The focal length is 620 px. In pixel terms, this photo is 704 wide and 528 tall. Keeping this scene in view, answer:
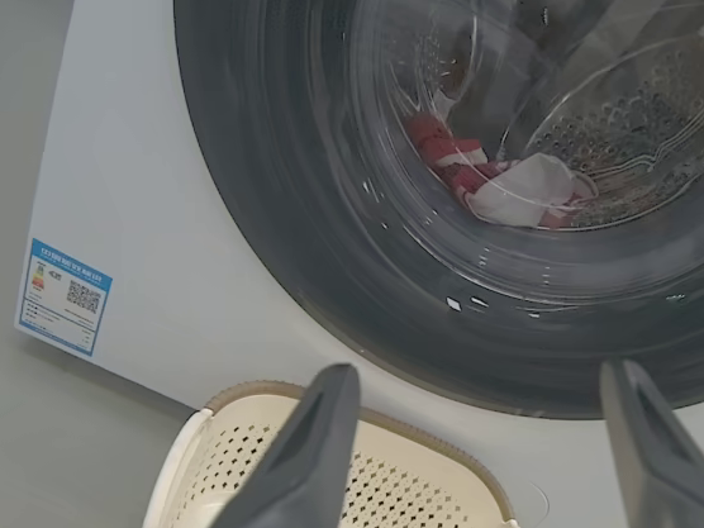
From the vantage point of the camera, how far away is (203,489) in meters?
0.538

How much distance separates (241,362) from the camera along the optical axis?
542mm

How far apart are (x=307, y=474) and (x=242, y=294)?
0.423m

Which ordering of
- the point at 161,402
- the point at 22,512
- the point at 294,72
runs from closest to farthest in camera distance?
1. the point at 294,72
2. the point at 22,512
3. the point at 161,402

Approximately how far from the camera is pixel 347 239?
418 millimetres

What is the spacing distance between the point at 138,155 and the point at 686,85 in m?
0.377

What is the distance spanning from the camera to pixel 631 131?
434 mm

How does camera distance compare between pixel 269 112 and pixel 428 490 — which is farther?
pixel 428 490

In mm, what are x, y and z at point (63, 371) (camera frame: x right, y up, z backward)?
(-256, -99, -602)

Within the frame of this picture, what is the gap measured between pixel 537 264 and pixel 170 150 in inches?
10.48

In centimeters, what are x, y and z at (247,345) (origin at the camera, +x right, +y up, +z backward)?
(-8.3, -6.8, -52.8)

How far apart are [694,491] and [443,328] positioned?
1.199 ft

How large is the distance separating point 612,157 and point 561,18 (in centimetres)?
11.2

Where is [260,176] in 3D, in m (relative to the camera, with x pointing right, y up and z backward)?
(-0.055, 0.053, -0.406)

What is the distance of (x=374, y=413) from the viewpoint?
0.529 m

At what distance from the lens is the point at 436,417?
0.526m

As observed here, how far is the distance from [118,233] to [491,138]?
29.0 cm

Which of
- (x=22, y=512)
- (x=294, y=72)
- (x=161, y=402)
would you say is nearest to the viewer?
(x=294, y=72)

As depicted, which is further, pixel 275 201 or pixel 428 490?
pixel 428 490

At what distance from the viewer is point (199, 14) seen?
0.360 m

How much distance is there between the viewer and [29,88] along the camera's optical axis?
0.888 metres

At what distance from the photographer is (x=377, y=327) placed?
0.437 metres
